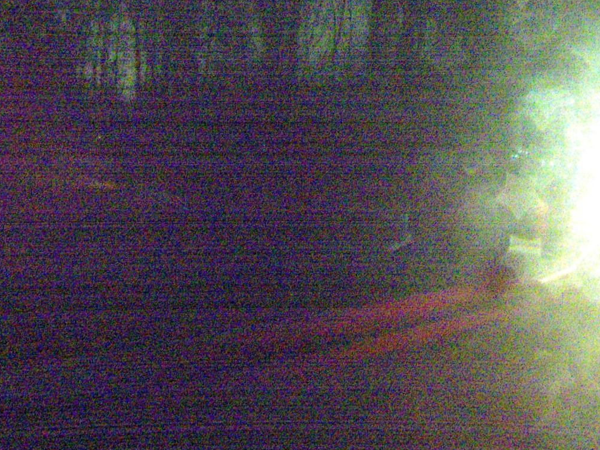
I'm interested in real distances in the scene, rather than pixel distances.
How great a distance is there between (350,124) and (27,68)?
6.76 m

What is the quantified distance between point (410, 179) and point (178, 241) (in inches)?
668

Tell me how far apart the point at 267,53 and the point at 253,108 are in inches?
106

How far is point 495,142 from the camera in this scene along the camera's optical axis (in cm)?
1055

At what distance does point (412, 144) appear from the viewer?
34.6ft

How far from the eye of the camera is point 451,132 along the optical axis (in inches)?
401

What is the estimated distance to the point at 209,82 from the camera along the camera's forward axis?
25.4m

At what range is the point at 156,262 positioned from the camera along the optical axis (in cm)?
1885

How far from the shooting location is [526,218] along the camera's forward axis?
10770mm

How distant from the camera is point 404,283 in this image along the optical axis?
16688mm

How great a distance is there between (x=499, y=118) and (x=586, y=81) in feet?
61.2

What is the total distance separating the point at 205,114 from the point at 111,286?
38.8 feet

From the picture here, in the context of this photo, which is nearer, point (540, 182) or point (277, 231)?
point (277, 231)

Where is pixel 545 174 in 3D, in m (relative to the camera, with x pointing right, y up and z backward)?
(5.03, 0.99, -11.83)

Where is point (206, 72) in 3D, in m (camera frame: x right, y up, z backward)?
(-4.68, 7.34, -29.25)

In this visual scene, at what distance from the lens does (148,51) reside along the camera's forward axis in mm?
35190

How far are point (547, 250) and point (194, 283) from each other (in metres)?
8.05

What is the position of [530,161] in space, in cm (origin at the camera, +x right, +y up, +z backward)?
(475, 126, -1192)

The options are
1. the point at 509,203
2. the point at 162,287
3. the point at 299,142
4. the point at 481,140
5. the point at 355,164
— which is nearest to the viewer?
the point at 355,164

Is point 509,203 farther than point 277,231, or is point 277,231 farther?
point 509,203

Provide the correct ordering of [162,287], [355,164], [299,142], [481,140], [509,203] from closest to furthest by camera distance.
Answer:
1. [355,164]
2. [299,142]
3. [481,140]
4. [509,203]
5. [162,287]

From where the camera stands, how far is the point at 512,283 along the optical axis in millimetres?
11525

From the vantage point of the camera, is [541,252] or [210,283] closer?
[541,252]
